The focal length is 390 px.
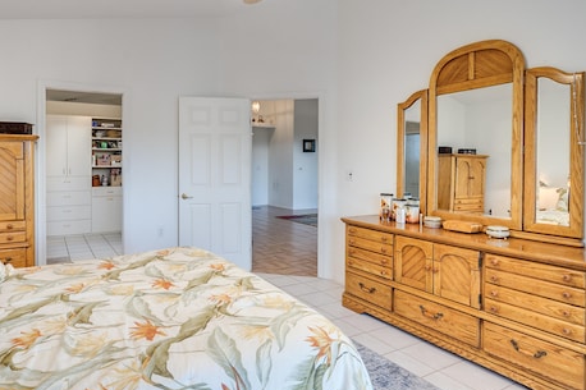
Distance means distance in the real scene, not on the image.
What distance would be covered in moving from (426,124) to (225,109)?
2.25 metres

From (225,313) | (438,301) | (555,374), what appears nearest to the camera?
(225,313)

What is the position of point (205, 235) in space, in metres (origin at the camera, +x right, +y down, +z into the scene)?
(-1.03, 0.47, 4.52)

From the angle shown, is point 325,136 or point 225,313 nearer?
point 225,313

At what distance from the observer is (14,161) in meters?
3.15

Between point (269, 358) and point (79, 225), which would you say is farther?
point (79, 225)

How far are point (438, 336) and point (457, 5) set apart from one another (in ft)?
7.85

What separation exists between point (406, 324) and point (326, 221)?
1519 millimetres

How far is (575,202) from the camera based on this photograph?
2458 mm

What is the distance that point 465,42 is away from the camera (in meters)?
2.99

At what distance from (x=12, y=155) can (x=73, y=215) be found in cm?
324

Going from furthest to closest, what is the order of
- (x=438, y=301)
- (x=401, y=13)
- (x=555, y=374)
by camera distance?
1. (x=401, y=13)
2. (x=438, y=301)
3. (x=555, y=374)

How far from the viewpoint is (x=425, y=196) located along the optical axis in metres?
3.31

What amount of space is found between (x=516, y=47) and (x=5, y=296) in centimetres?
319

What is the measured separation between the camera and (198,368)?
3.74 ft

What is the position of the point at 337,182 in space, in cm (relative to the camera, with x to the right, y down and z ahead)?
(45, -14, 421)

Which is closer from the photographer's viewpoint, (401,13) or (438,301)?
(438,301)

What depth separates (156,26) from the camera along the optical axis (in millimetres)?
4298

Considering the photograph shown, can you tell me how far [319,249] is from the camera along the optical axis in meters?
4.40

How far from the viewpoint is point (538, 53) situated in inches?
102

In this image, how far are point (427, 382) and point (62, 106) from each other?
6526mm

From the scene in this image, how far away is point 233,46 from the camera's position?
4585 millimetres

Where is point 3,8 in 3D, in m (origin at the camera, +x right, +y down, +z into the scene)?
(-2.57, -1.65, 3.17)
